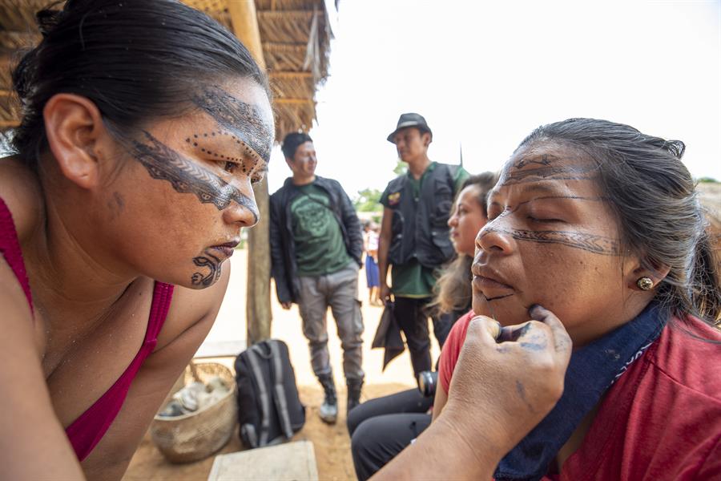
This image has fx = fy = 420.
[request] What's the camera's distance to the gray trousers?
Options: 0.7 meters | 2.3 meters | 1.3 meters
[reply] 2.3 meters
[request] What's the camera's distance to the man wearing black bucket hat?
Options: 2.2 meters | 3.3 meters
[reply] 2.2 meters
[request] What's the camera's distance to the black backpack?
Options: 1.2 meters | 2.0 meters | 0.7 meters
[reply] 2.0 meters
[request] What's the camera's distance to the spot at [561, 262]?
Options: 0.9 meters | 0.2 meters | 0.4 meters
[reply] 0.9 meters
